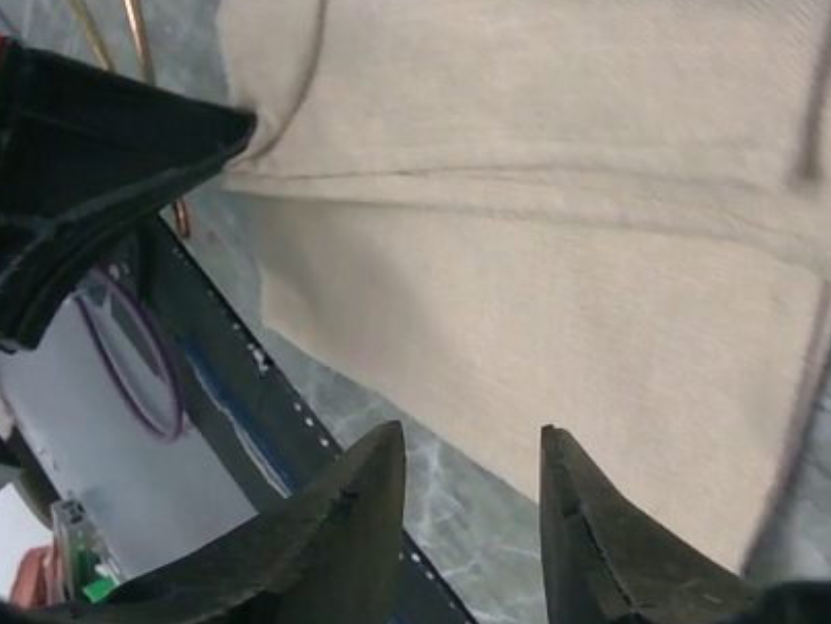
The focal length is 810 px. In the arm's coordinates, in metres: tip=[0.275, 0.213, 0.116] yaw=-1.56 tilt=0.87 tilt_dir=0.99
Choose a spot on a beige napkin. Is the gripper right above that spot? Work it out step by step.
Beige napkin: pixel (570, 194)
Going straight down, the gripper lands at: (752, 296)
Offset right in the picture ≈ -0.055 m
Offset up in the picture ≈ 0.020 m
Picture right, in the arm's axes = (cos(yaw), sin(yaw)) = (cos(-1.56), sin(-1.56)) = (0.011, -1.000)
Picture up, in the arm's axes = (-sin(yaw), cos(yaw)) = (1.000, 0.011)
Move = offset right * picture right + offset up * picture up = -0.055 * (0.011, -1.000) + 0.020 * (1.000, 0.011) = (0.019, 0.055) m
Goal = tip + move = (0.275, 0.213) + (0.019, 0.055) = (0.294, 0.268) m
Length of the move = sqrt(0.019^2 + 0.055^2) = 0.058 m
Lined up (within 0.02 m)? 0.058 >= 0.02, so no
